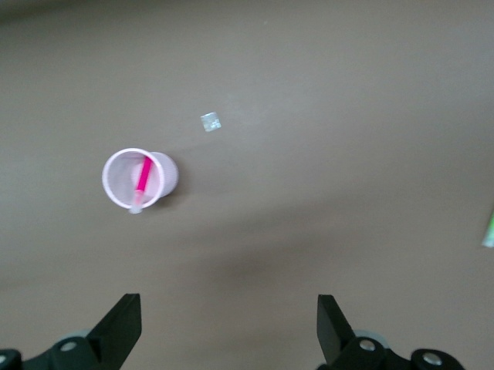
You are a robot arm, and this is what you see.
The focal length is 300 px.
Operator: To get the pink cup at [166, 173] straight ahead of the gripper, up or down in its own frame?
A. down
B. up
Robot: B
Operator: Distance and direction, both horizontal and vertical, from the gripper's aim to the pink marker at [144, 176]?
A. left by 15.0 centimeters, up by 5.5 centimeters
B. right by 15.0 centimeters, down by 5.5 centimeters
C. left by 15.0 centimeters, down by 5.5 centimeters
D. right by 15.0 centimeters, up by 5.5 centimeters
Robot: A
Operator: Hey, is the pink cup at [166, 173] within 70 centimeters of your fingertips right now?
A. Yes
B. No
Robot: A
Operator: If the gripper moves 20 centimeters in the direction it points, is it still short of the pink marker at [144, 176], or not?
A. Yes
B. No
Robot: A
